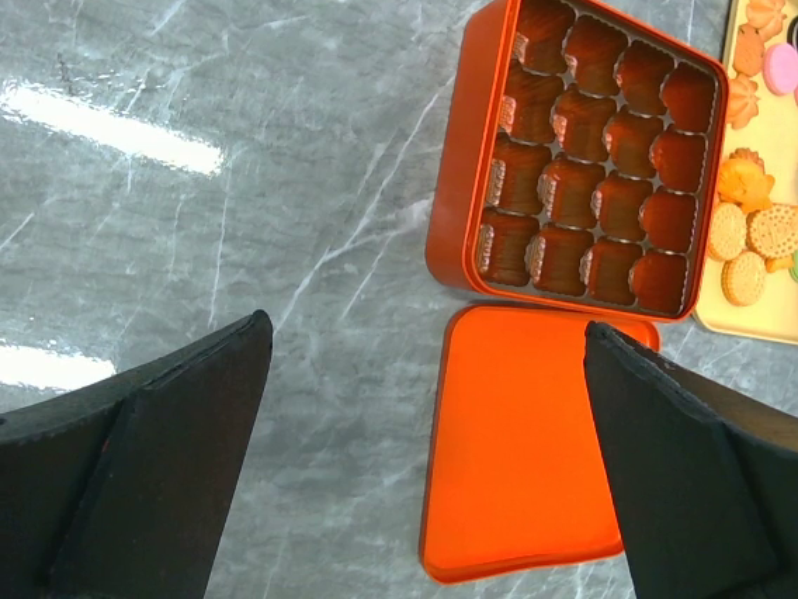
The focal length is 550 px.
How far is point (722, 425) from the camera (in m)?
0.079
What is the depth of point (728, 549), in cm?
7.4
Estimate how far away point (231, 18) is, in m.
0.293
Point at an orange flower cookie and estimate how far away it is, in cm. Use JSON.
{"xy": [745, 100], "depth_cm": 45.7}
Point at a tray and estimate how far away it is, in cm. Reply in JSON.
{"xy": [776, 134], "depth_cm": 49.2}
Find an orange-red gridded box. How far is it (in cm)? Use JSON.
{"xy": [566, 75], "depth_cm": 33.1}
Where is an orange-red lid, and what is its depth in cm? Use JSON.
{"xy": [516, 499], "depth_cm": 39.0}
